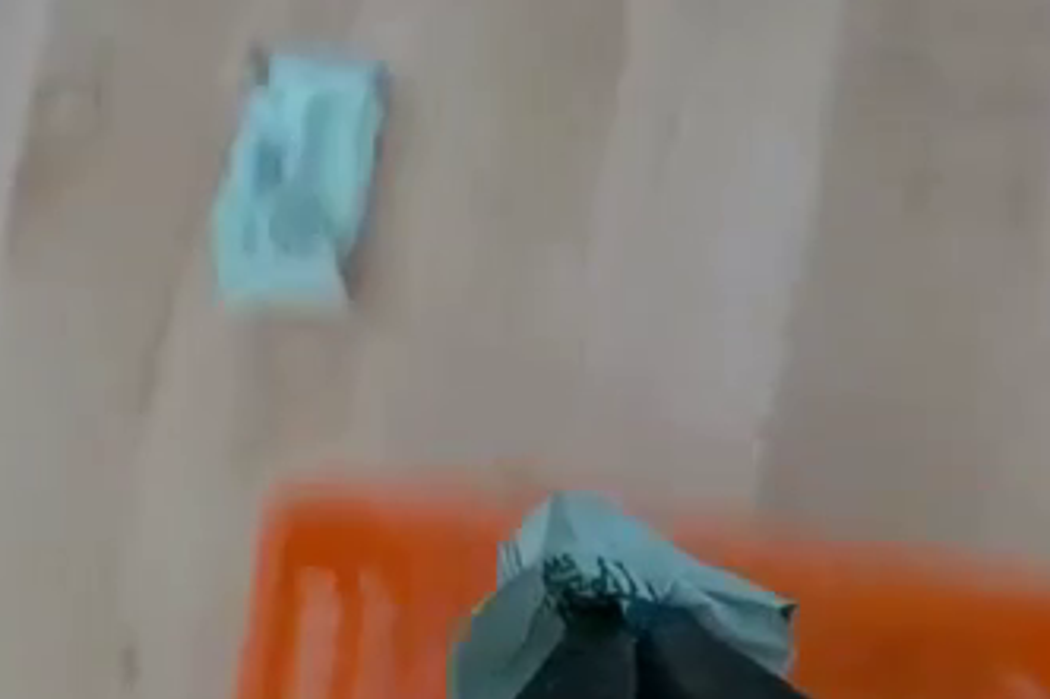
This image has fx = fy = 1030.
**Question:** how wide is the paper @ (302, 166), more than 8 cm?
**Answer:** no

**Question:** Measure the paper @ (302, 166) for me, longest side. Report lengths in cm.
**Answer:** That's around 5.8 cm.

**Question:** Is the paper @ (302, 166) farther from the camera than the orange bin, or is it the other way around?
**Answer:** The paper, it's more distant.

